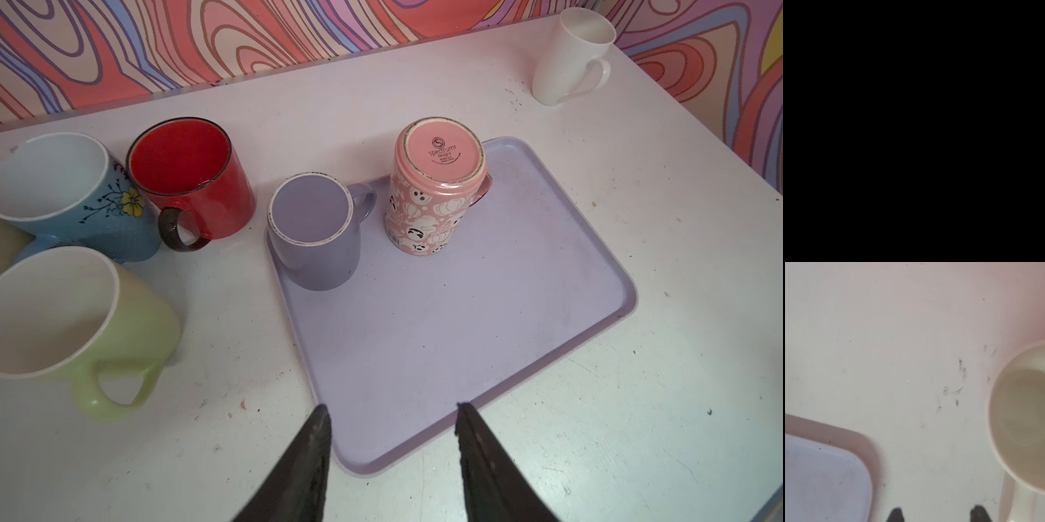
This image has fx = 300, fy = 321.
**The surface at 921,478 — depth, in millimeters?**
277 mm

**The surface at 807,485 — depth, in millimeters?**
292 mm

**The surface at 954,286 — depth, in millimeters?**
282 mm

